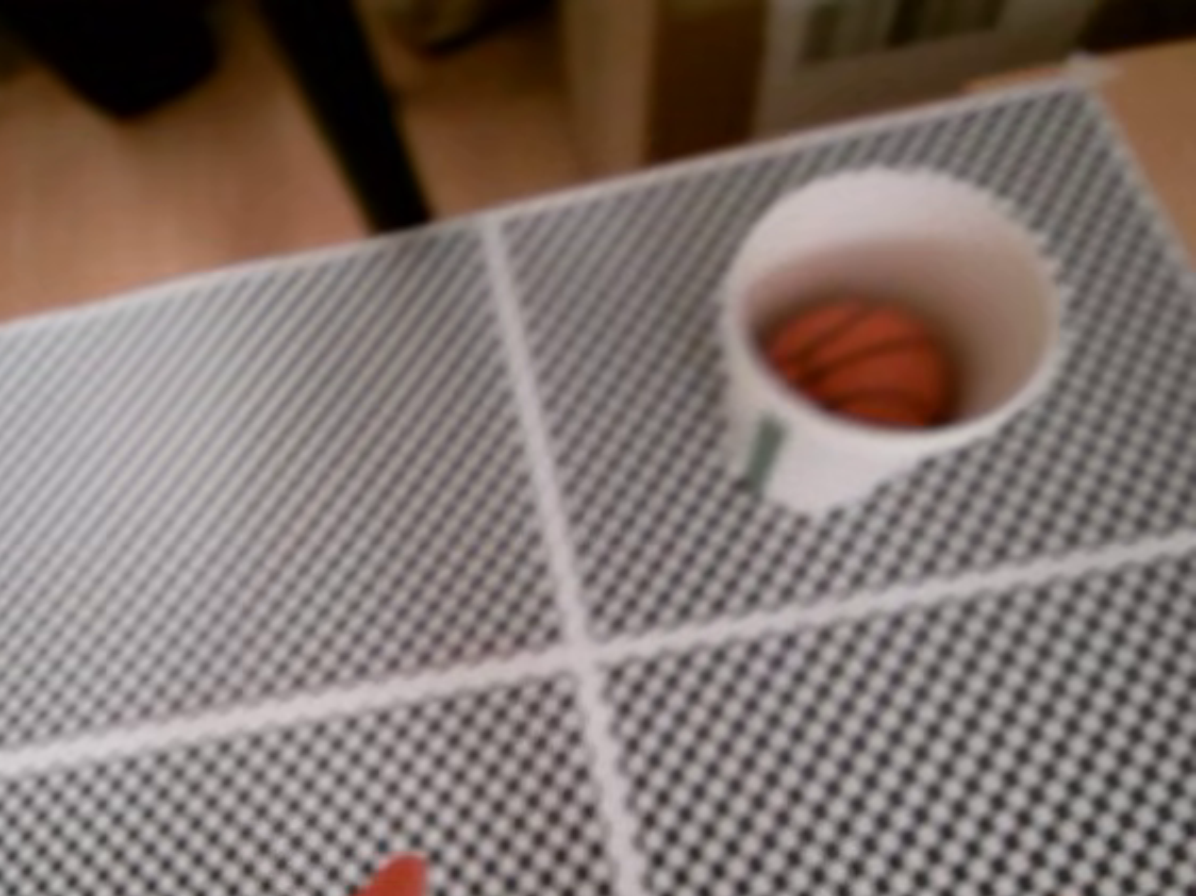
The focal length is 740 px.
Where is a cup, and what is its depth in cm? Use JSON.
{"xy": [833, 456], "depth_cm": 23.7}
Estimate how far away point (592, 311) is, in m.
0.33
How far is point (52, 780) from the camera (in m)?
0.30
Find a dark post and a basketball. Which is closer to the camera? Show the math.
Dark post: pixel (343, 105), depth ≈ 29.1 cm
Basketball: pixel (865, 362), depth ≈ 26.3 cm
Compare the depths: 26.3 < 29.1
Answer: basketball
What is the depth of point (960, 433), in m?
0.22
